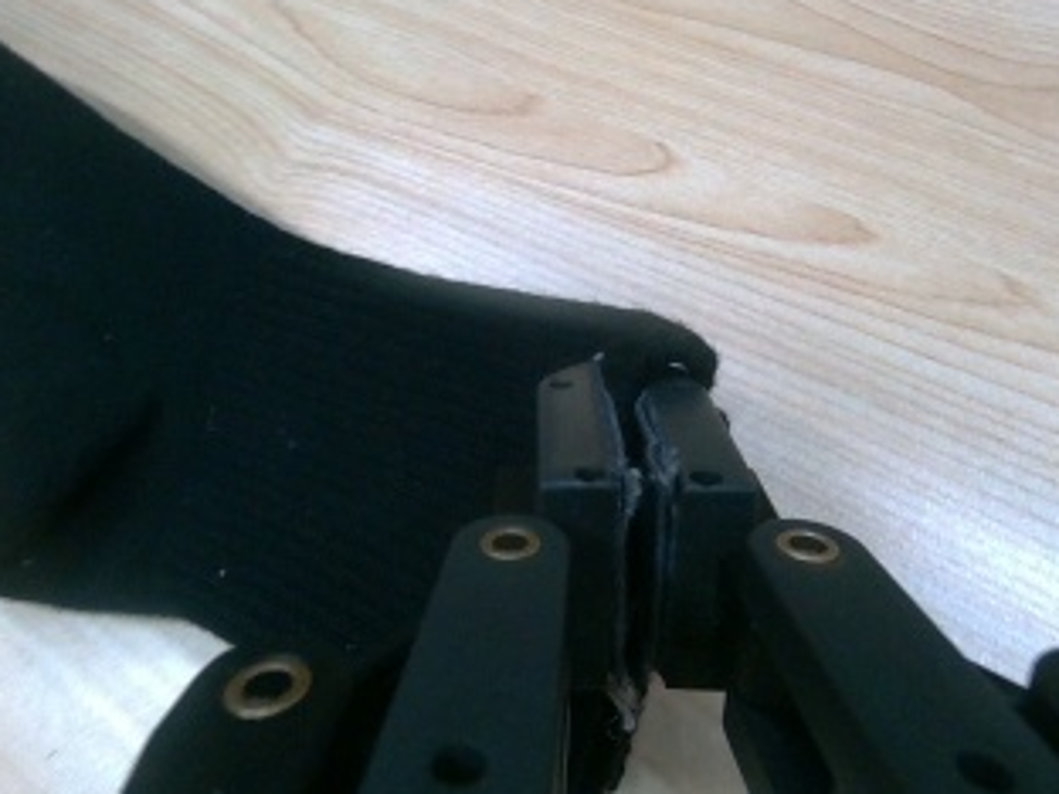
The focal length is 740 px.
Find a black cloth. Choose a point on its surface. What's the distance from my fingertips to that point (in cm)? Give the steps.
Where the fingertips would meet: pixel (599, 453), depth ≈ 11.2 cm
Black cloth: pixel (222, 405), depth ≈ 16.1 cm
Forward = object depth - fingertip depth = 16.1 - 11.2 = 4.9 cm
Right of the fingertips ≈ -7.9 cm
Down from the fingertips ≈ -0.7 cm
Distance = √(forward² + right² + down²) = √(4.9² + (-7.9)² + (-0.7)²) = 9.3 cm
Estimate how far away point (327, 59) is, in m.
0.215
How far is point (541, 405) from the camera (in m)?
0.096
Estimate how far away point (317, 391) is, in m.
0.156
